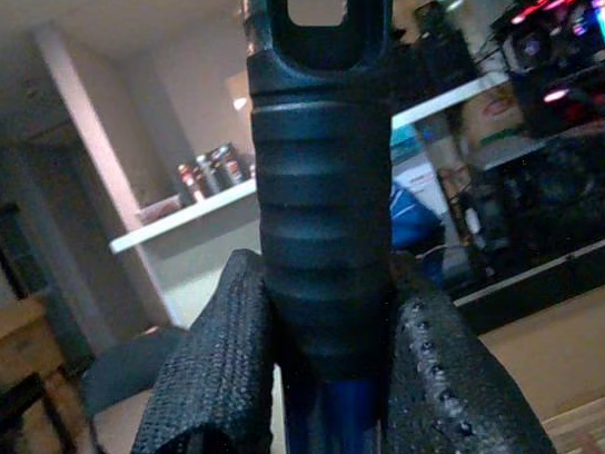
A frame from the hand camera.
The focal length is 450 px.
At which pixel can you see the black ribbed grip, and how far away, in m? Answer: [317, 225], 0.069 metres
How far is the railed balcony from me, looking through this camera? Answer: There isn't a railed balcony in this view.
